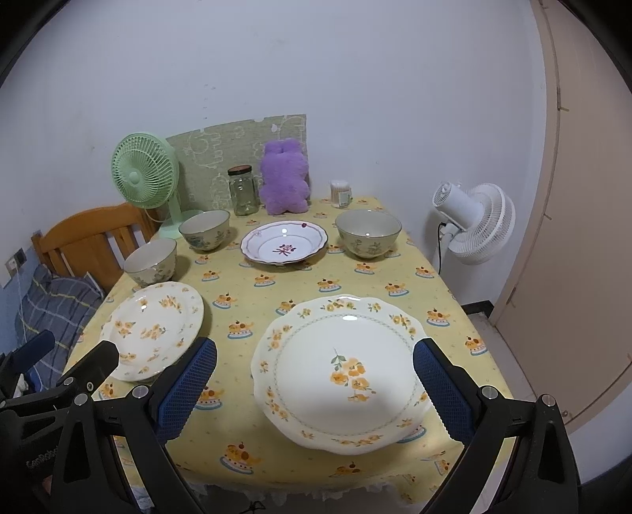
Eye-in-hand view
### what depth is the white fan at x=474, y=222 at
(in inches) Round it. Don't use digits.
Twenty-five inches.

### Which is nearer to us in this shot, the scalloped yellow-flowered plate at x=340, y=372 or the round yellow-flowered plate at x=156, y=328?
The scalloped yellow-flowered plate.

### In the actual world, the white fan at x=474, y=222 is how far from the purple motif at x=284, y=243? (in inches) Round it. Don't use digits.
Twenty-three inches.

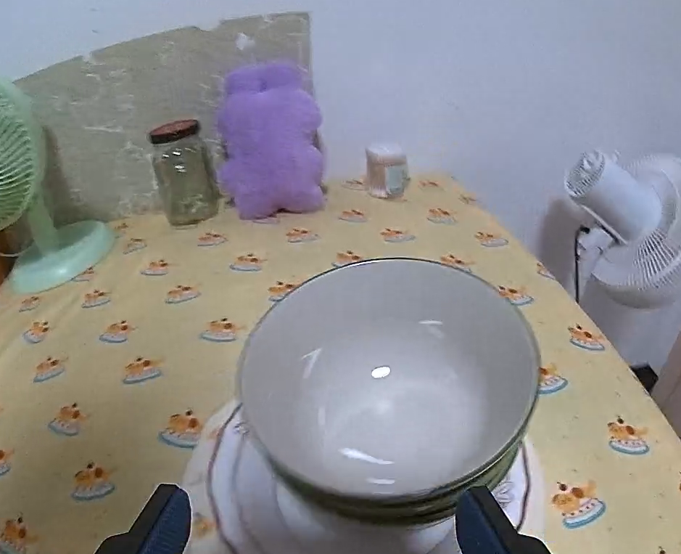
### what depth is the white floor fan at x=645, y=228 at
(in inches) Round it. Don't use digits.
Twenty-four inches.

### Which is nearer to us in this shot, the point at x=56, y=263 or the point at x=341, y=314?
The point at x=341, y=314.

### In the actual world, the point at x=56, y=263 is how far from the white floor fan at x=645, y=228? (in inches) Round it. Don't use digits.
Thirty-five inches.

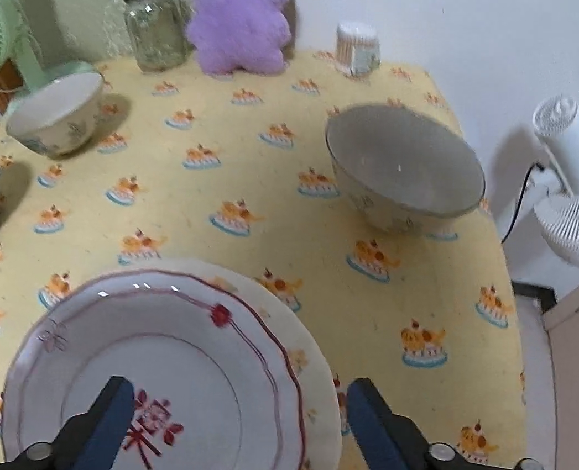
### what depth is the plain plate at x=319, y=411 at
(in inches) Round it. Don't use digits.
Six inches.

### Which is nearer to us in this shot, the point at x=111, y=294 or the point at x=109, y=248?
The point at x=111, y=294.

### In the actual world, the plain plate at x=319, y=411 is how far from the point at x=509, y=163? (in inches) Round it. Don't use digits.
Twenty-eight inches.

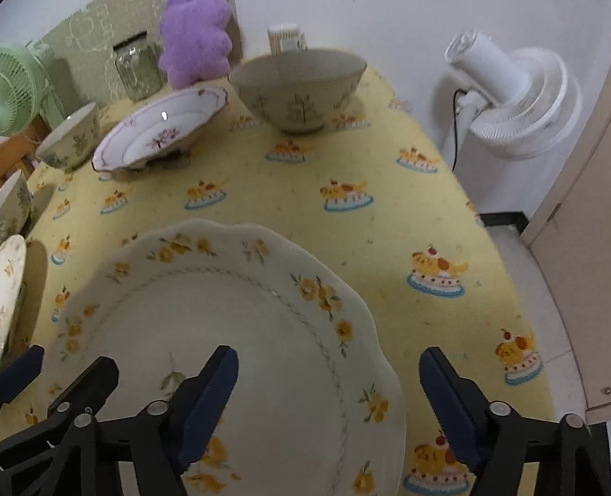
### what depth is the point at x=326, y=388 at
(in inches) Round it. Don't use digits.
Five inches.

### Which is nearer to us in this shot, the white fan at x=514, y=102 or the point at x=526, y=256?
The white fan at x=514, y=102.

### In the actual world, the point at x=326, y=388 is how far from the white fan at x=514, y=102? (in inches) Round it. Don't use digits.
Twenty-three inches.

